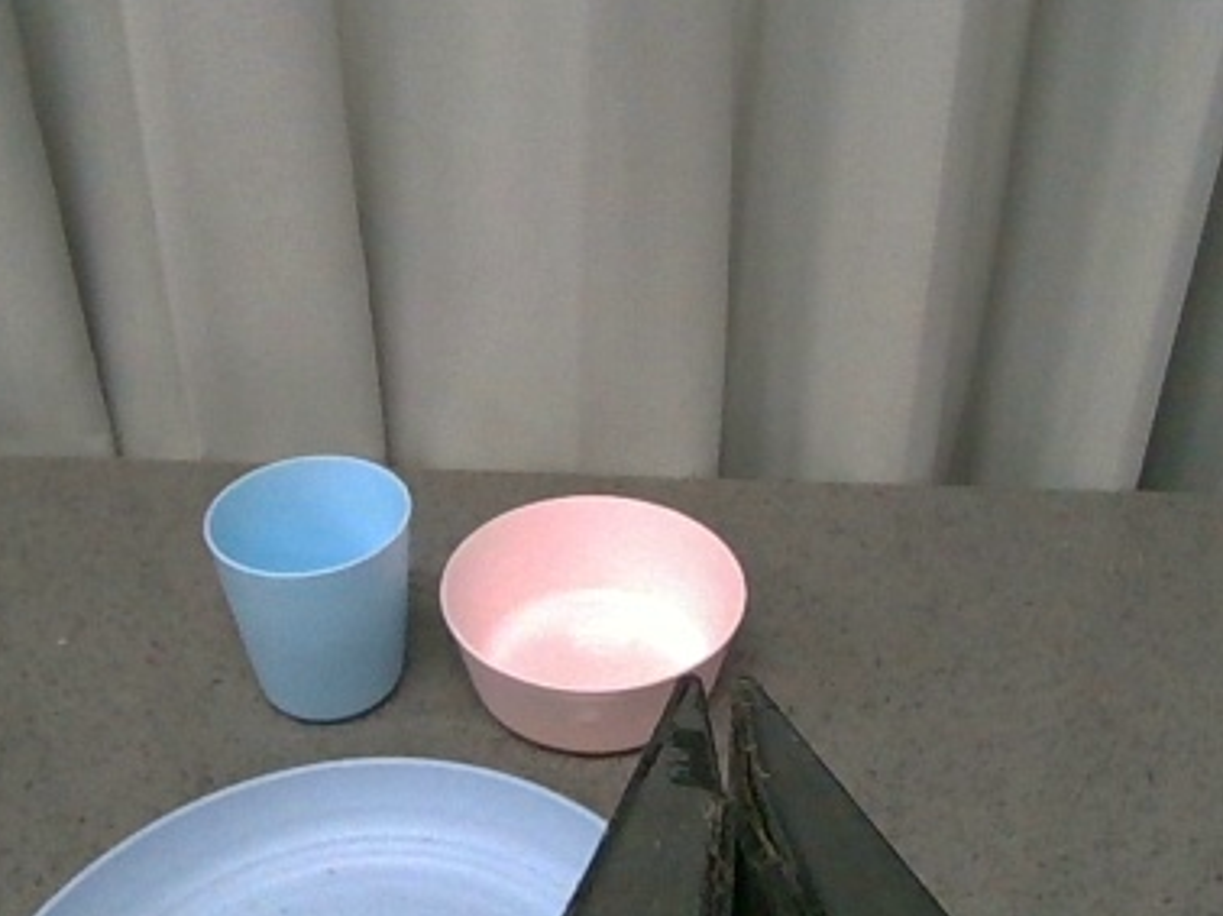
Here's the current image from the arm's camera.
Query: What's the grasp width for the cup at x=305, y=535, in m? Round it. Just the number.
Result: 0.07
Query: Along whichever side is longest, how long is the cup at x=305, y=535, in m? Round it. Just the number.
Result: 0.10
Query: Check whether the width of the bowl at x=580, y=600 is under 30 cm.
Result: yes
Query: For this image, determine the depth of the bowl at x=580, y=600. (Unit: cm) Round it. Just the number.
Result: 56
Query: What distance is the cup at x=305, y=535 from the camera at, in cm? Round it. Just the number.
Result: 53
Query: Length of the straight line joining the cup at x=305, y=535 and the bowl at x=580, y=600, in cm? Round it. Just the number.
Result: 12
